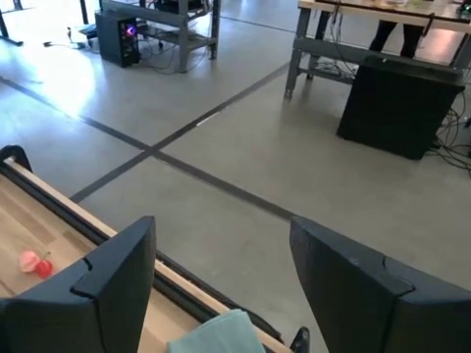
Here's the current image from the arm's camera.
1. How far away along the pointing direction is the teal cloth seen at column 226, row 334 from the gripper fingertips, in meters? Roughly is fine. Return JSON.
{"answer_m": 0.22}
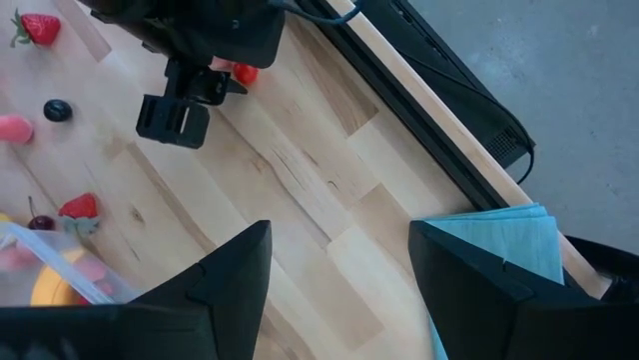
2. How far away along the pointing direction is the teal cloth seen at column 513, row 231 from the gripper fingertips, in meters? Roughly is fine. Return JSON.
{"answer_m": 0.15}
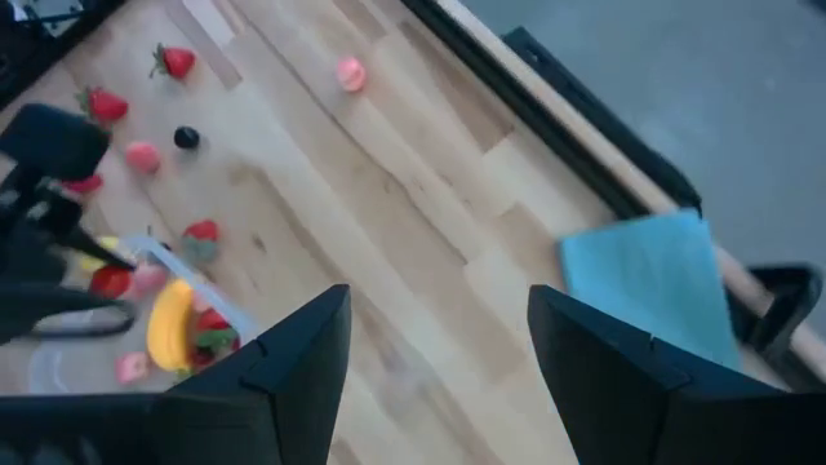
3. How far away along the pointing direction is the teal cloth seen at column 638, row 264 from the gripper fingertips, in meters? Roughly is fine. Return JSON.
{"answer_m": 0.22}
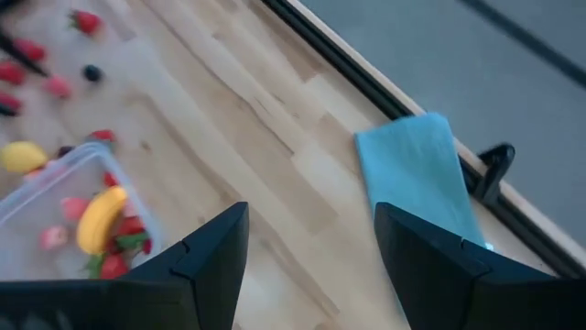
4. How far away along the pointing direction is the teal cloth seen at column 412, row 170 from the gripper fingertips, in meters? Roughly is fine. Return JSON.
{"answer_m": 0.26}
